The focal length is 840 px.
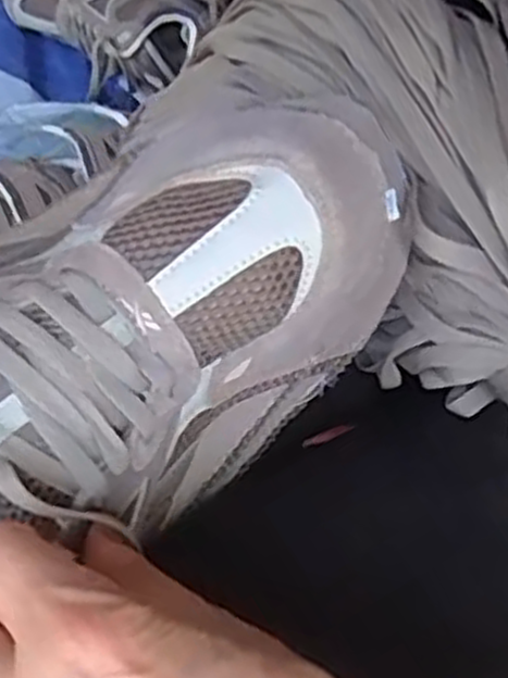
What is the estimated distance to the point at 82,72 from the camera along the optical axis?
3.008 feet

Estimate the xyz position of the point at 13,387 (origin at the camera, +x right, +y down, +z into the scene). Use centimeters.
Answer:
(-7.5, 1.5, 25.6)

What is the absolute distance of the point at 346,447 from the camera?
33.0 cm

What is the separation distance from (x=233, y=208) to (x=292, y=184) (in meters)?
0.02

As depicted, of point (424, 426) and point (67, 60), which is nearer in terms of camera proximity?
point (424, 426)

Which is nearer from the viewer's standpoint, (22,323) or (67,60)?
(22,323)

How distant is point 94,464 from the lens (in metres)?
0.26

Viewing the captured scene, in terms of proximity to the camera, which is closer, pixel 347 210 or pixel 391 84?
pixel 347 210

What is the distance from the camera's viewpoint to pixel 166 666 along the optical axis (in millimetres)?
176

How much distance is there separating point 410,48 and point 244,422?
0.15 m

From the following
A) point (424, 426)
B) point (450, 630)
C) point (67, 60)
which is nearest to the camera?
point (450, 630)

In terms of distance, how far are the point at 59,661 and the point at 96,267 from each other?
136 millimetres

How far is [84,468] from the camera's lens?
0.26 m

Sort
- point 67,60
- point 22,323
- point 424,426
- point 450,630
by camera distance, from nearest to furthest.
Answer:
point 22,323 < point 450,630 < point 424,426 < point 67,60

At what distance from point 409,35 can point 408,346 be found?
0.11m

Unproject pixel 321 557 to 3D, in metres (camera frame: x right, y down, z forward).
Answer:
(0.025, 0.082, 0.310)

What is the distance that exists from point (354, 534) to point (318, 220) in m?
0.12

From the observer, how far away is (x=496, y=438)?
31.3cm

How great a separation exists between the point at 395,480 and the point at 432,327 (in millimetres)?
58

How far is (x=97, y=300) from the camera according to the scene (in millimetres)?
267

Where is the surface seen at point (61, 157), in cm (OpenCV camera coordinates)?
(-18.2, -16.9, 79.6)

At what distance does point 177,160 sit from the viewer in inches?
11.36

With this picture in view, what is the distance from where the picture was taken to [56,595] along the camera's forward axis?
0.601ft
